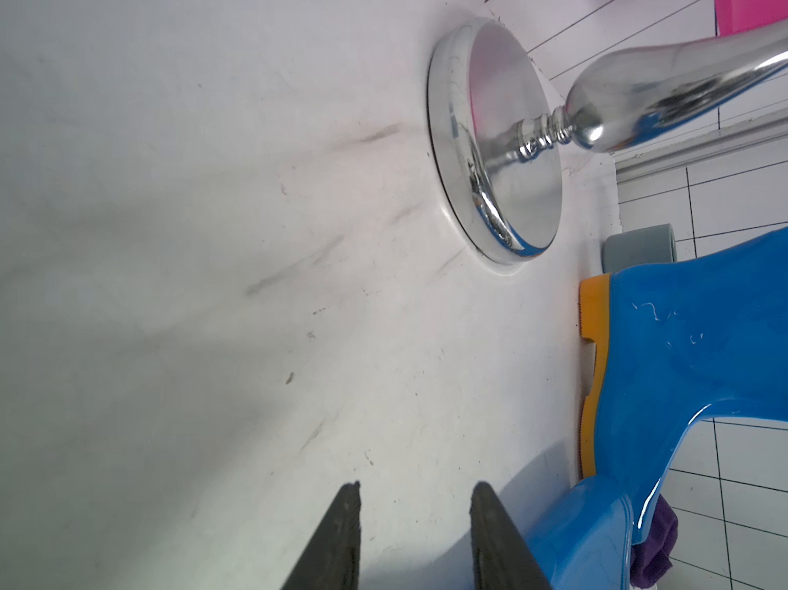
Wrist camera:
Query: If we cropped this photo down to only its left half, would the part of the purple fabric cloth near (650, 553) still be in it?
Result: no
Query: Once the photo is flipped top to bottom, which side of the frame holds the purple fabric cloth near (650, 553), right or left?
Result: right
